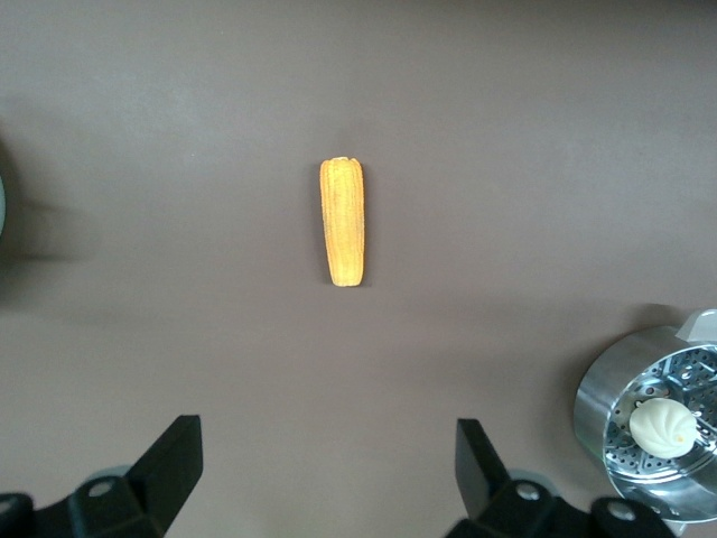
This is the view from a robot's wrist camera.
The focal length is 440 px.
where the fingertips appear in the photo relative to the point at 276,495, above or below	above
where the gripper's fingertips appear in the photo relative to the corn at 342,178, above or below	below
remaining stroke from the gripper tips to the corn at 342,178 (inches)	13.7
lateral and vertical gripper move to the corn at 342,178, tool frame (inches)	0.3 to the left, 4.9 up
